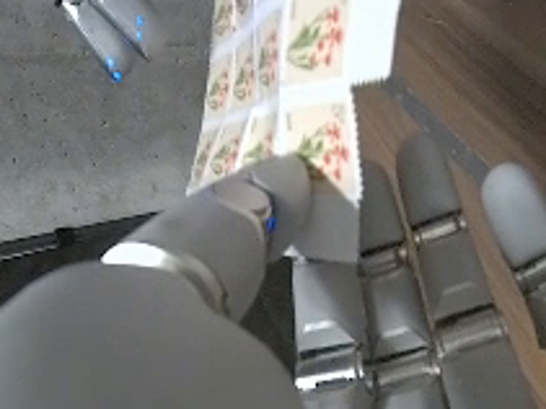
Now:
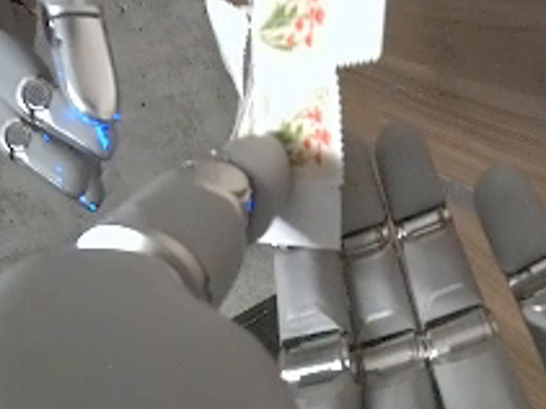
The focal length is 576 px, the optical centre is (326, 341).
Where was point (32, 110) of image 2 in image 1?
moved
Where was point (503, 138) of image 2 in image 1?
[534, 119]
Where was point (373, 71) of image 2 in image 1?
out of view
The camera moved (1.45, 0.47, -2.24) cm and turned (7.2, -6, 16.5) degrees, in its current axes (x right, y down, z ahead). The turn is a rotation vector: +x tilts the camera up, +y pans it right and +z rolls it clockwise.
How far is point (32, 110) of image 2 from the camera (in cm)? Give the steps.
In image 1: it moved, so can't triangulate
Depth: about 19.3 cm
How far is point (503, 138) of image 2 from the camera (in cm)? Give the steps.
In image 1: (534, 119)
Lens distortion: small, but non-square pixels can throw off triangulation
Depth: about 38.7 cm
